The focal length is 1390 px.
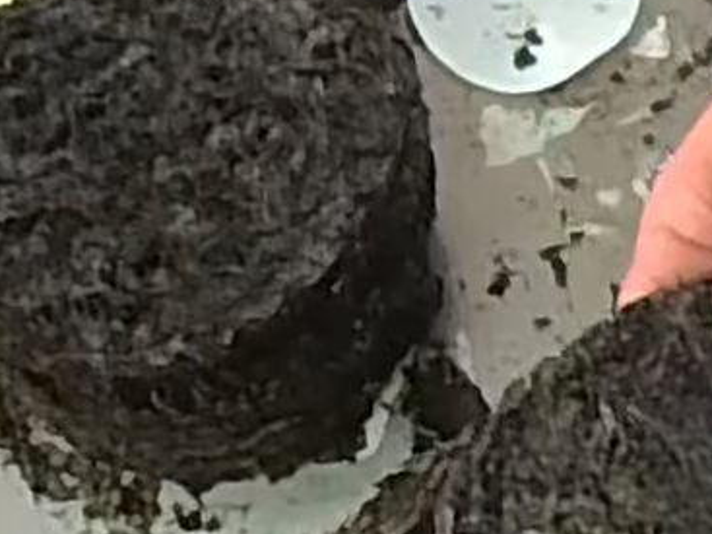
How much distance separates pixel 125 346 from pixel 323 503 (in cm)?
16.4

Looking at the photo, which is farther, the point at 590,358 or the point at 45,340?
the point at 45,340

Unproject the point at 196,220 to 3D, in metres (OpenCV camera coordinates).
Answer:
(-0.060, -0.018, 0.534)

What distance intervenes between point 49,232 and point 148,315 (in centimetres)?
5.1

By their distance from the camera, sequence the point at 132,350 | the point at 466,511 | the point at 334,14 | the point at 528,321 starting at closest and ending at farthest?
the point at 466,511 → the point at 132,350 → the point at 334,14 → the point at 528,321

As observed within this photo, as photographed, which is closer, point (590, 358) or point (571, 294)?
point (590, 358)

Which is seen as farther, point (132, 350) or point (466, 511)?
point (132, 350)

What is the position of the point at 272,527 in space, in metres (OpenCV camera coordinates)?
(-0.037, 0.118, 0.637)

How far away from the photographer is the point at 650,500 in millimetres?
363

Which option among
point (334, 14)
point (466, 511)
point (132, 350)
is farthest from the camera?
point (334, 14)

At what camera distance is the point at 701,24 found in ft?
2.281

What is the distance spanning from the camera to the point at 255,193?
53.8cm

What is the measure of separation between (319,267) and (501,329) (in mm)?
163

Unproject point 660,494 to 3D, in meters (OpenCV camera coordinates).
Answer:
(0.081, 0.060, 0.363)

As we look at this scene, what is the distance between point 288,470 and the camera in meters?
0.644

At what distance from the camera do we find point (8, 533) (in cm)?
65.5

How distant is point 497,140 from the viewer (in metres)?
0.688

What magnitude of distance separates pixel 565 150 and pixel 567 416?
1.077 feet

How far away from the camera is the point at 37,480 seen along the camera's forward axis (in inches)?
25.83

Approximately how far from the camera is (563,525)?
0.363 metres

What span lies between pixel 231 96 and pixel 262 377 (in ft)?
0.368

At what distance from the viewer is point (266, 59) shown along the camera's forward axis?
0.564 m

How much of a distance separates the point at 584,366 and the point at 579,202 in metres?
0.306
